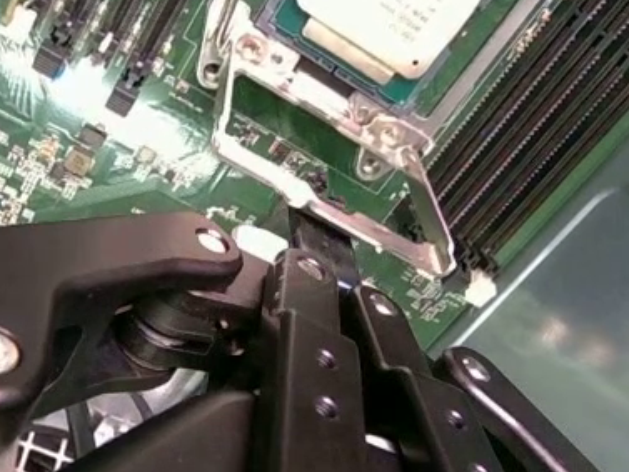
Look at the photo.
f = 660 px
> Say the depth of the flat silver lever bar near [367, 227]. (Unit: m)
0.164 m.
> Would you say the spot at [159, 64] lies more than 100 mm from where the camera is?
Yes.
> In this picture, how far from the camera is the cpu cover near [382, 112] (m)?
0.195 m.
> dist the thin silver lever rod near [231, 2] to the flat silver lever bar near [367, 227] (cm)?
7.0 cm.
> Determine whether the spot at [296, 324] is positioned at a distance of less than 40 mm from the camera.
No.
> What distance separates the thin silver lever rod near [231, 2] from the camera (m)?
0.175 m.
